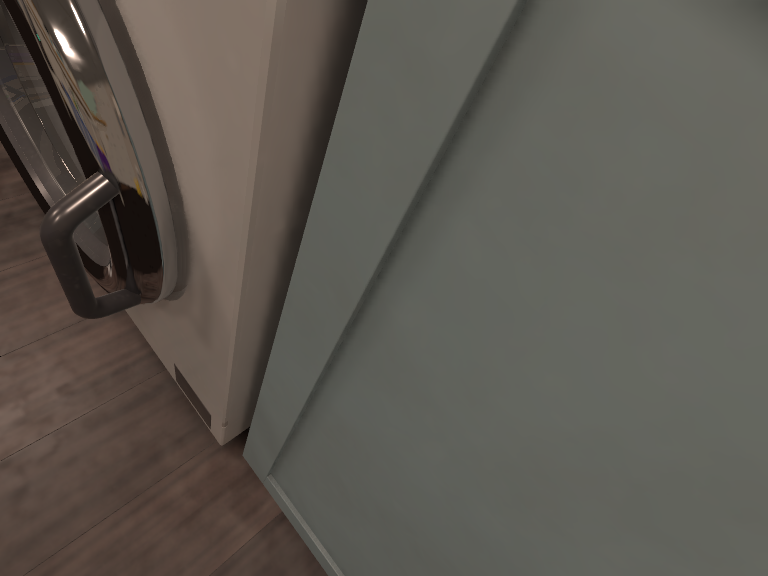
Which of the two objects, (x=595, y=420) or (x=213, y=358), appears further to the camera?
(x=213, y=358)

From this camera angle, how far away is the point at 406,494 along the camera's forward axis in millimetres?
317

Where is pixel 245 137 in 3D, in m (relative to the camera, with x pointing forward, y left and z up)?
(0.233, 0.073, 0.079)

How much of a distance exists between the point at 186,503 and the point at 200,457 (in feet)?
0.217

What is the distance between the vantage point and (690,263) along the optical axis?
122 millimetres

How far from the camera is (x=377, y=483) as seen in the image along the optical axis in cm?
34.6

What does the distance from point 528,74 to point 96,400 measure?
0.787 meters

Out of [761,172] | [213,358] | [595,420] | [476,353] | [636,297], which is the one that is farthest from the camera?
[213,358]

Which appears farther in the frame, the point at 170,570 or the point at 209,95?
the point at 170,570

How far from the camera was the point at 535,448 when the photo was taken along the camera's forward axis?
7.86 inches

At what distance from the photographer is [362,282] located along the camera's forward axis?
22.7cm

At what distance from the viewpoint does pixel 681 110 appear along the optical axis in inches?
4.26

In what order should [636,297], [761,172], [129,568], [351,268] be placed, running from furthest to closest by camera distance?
[129,568], [351,268], [636,297], [761,172]

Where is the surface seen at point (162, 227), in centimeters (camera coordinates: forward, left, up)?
(34.9, 17.4, 4.7)

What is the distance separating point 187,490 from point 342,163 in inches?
25.78

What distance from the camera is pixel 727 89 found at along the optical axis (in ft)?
0.330

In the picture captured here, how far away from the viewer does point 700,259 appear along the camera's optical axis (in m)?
0.120

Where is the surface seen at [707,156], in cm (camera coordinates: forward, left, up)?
(10.9, -7.9, 3.2)

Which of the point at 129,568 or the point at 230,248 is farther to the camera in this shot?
the point at 129,568

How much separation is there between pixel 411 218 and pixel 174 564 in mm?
666

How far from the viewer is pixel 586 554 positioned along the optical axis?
20.7 centimetres

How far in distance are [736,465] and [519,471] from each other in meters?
0.095

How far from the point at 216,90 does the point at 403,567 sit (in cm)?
39.6
